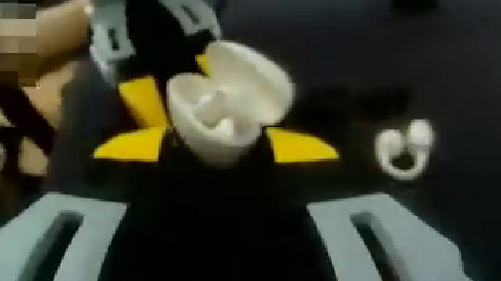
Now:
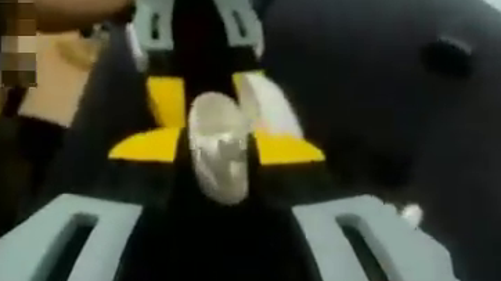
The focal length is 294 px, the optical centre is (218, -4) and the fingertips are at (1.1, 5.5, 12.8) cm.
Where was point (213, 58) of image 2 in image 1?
[175, 51]
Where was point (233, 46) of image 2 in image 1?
[190, 34]
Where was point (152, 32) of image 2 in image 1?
[112, 45]
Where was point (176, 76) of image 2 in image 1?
[145, 76]
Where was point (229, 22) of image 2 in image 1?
[180, 16]
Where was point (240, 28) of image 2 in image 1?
[192, 18]
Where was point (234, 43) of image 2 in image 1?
[190, 32]
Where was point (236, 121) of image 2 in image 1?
[211, 88]
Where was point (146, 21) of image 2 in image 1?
[103, 37]
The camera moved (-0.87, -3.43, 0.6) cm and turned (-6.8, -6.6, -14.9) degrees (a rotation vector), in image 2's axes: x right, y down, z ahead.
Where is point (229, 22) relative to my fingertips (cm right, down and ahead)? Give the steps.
In image 1: (180, 16)
Lens distortion: small
With the camera's turn undone = (180, 16) rotated by (6.8, 6.6, 14.9) degrees = (214, -25)
Disparity in y = -25 - 22 = -47 px
Pixels from centre = -25 - (-4) = -21 px
Depth = (focal length * move down - pixels from centre * move ahead) / disparity = (294 * (-3.43) - (-21) * 0.6) / (-47) = (-1008.42 - (-12.6)) / (-47) = -995.82 / (-47) = 21.2 cm
Right of the camera = (x - centre x) * depth / focal length = (229 - 218) * 21.2 / 294 = 0.8 cm
Down from the camera = (y - centre y) * depth / focal length = (22 - (-4)) * 21.2 / 294 = 1.9 cm
Offset = (right, down, depth) - fingertips = (0.8, 1.9, 21.2) - (1.1, 5.5, 12.8) = (-0.3, -3.6, 8.4) cm
Between the fingers? no
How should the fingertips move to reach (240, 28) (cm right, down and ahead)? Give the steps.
In image 1: (192, 18)
Lens distortion: small
With the camera's turn undone = (192, 18) rotated by (6.8, 6.6, 14.9) degrees = (225, -20)
Disparity in y = -20 - 28 = -48 px
Pixels from centre = -20 - (-4) = -16 px
Depth = (focal length * move down - pixels from centre * move ahead) / disparity = (294 * (-3.43) - (-16) * 0.6) / (-48) = (-1008.42 - (-9.6)) / (-48) = -998.82 / (-48) = 20.8 cm
Right of the camera = (x - centre x) * depth / focal length = (240 - 218) * 20.8 / 294 = 1.6 cm
Down from the camera = (y - centre y) * depth / focal length = (28 - (-4)) * 20.8 / 294 = 2.3 cm
Offset = (right, down, depth) - fingertips = (1.6, 2.3, 20.8) - (1.1, 5.5, 12.8) = (0.5, -3.2, 8.0) cm
Between the fingers? no
